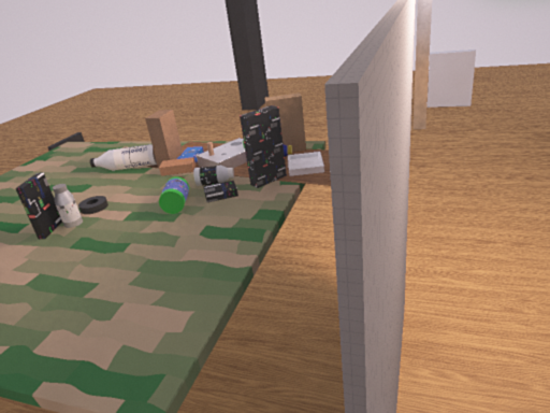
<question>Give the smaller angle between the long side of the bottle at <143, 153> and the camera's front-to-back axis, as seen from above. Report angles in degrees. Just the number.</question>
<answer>90</answer>
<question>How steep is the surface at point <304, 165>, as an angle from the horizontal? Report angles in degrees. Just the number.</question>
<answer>4</answer>
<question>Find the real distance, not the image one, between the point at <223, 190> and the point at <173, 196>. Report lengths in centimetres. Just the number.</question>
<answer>13</answer>
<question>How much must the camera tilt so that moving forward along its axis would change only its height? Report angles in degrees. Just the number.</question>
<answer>62</answer>
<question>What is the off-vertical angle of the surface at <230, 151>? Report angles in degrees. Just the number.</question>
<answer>86</answer>
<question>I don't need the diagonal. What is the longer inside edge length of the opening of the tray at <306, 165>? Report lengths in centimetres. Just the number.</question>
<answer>9</answer>
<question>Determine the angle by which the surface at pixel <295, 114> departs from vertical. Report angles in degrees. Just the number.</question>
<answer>0</answer>
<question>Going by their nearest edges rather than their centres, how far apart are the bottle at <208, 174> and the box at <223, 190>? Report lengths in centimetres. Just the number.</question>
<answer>3</answer>
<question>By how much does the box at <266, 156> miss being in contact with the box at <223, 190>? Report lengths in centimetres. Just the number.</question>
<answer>4</answer>
